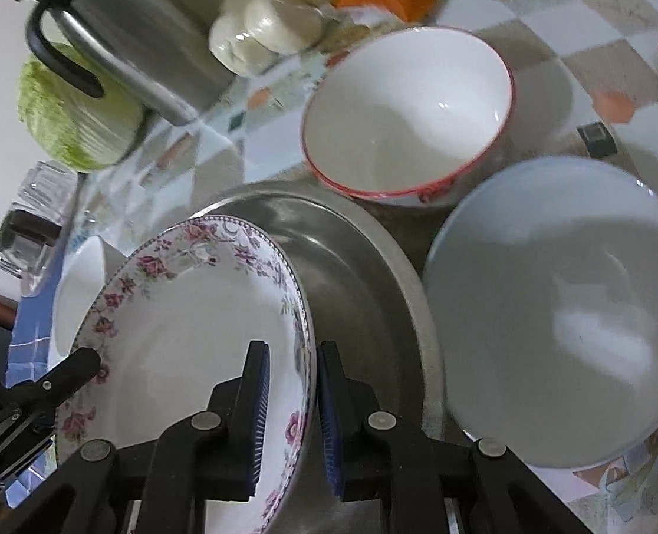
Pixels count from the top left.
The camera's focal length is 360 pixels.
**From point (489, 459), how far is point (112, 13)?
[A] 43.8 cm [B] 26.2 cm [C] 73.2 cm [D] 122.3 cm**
A

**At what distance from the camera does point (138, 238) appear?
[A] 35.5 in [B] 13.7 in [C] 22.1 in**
B

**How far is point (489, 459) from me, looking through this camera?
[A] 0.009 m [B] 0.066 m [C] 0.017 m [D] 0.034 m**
B

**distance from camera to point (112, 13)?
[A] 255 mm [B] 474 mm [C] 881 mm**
A

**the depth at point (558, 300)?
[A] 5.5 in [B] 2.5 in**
A

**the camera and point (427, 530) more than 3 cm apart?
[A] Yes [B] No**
A

